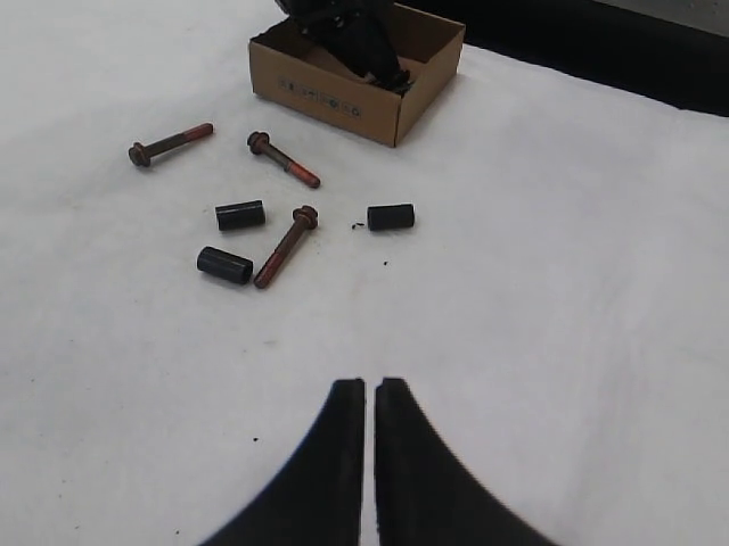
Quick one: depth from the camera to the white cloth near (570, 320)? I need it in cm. 39
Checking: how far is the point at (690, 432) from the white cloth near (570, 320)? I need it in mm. 96
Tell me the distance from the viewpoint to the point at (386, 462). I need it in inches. 3
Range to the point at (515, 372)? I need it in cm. 36
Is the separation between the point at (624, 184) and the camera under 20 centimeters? no
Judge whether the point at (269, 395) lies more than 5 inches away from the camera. yes
